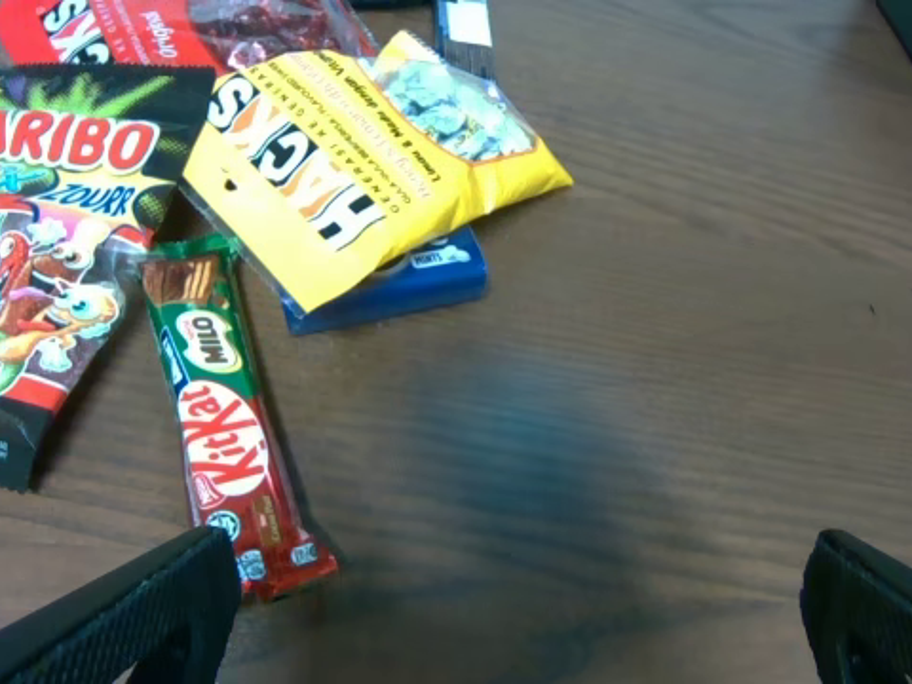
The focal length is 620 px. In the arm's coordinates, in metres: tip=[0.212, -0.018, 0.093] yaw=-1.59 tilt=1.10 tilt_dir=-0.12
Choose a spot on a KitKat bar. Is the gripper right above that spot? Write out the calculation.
KitKat bar: at (238, 487)
Spot straight below the gripper: (435, 669)
Offset right in the image ≈ -0.063 m
Offset up in the image ≈ 0.042 m
Image right, in the arm's axes = (cos(yaw), sin(yaw)) = (cos(-1.59), sin(-1.59)) = (-0.019, -1.000)
Image up, in the arm's axes = (-sin(yaw), cos(yaw)) = (1.000, -0.019)
Move = offset right · image right + offset up · image up = -0.063 · (-0.019, -1.000) + 0.042 · (1.000, -0.019) = (0.043, 0.062) m
Target = tip + move = (0.212, -0.018) + (0.043, 0.062) = (0.255, 0.044) m
Distance to move = √(0.043² + 0.062²) = 0.075 m
Lined up (within 0.02 m)? 0.075 ≥ 0.02, so no
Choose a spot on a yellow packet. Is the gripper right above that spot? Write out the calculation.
Yellow packet: at (361, 152)
Spot straight below the gripper: (435, 669)
Offset right in the image ≈ -0.046 m
Offset up in the image ≈ 0.153 m
Image right, in the arm's axes = (cos(yaw), sin(yaw)) = (cos(-1.59), sin(-1.59)) = (-0.019, -1.000)
Image up, in the arm's axes = (-sin(yaw), cos(yaw)) = (1.000, -0.019)
Move = offset right · image right + offset up · image up = -0.046 · (-0.019, -1.000) + 0.153 · (1.000, -0.019) = (0.154, 0.043) m
Target = tip + move = (0.212, -0.018) + (0.154, 0.043) = (0.366, 0.025) m
Distance to move = √(0.154² + 0.043²) = 0.160 m
Lined up (within 0.02 m)? 0.160 ≥ 0.02, so no
